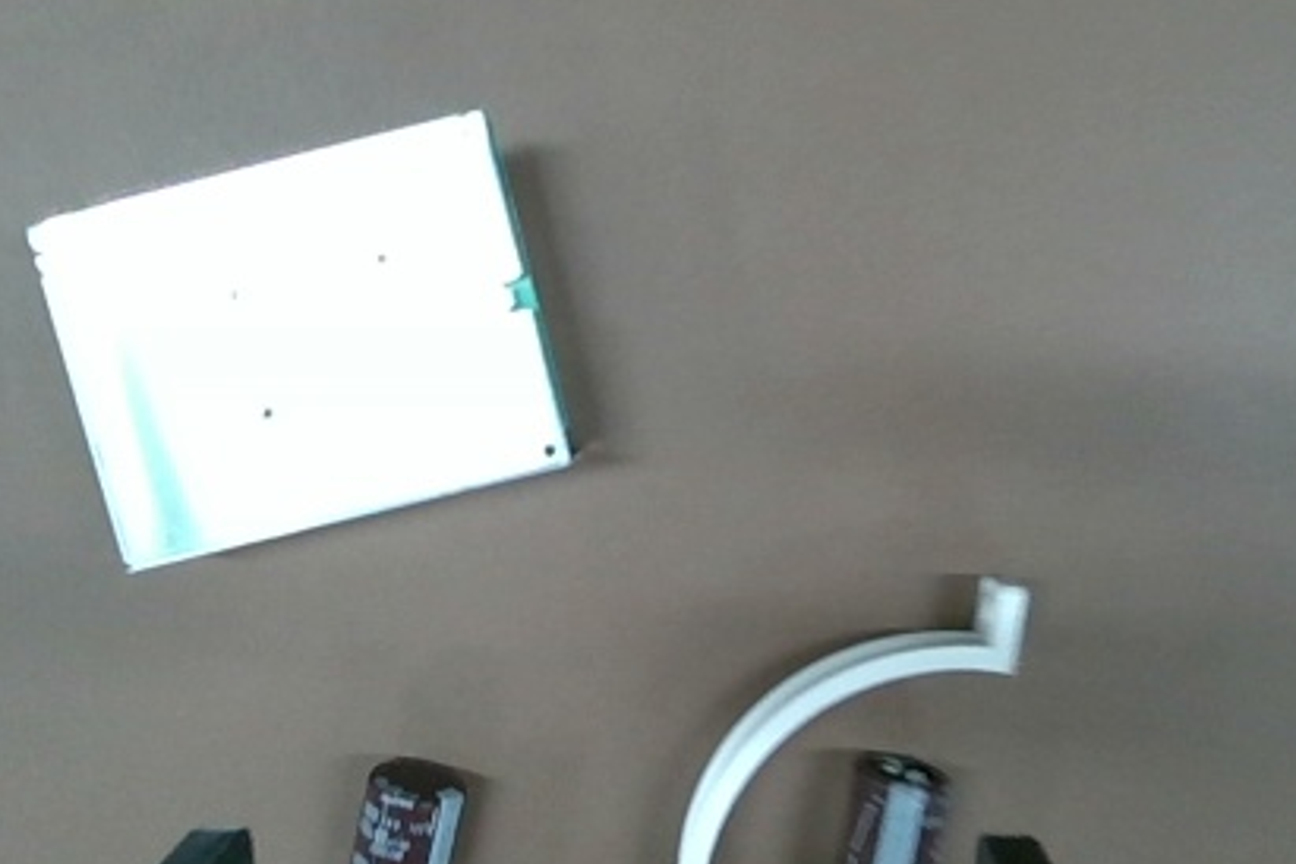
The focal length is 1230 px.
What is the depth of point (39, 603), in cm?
38.2
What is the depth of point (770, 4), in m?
0.362
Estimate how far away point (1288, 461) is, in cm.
37.4
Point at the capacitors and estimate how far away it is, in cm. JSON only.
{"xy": [402, 846], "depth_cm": 35.8}
